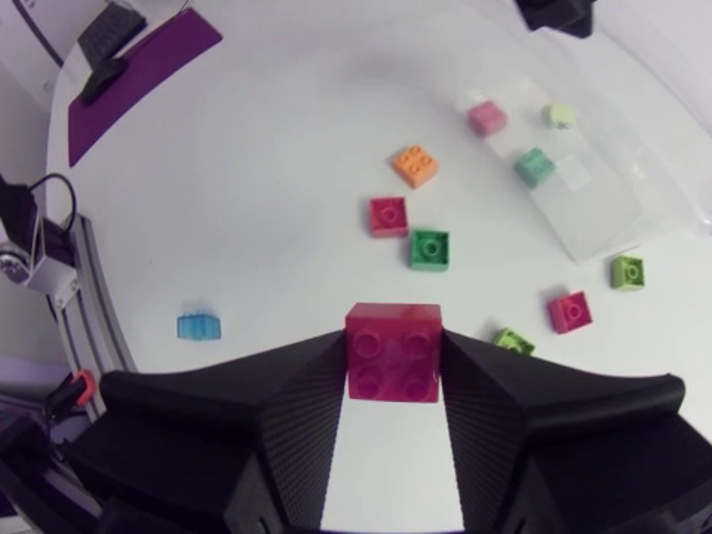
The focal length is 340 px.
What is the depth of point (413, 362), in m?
0.098
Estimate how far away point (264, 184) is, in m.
0.332
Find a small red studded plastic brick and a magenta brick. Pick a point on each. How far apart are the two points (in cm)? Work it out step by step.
Small red studded plastic brick: at (389, 212), depth ≈ 30.4 cm
Magenta brick: at (392, 331), depth ≈ 9.8 cm
Difference across the image ≈ 5.8 cm
Depth difference = 30.4 - 9.8 = 20.6 cm
Total distance = sqrt(difference across the image^2 + depth difference^2) = sqrt(5.8^2 + 20.6^2) = 21.4 cm
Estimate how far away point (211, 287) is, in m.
0.296
